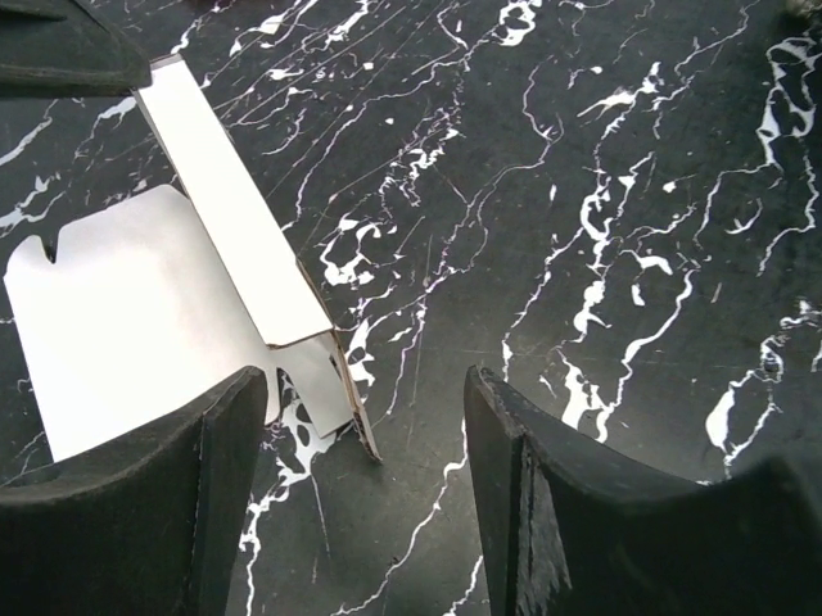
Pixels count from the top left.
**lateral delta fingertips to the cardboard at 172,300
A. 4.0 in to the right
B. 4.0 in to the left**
B

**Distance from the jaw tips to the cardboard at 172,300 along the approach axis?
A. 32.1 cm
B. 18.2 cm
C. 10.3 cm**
C

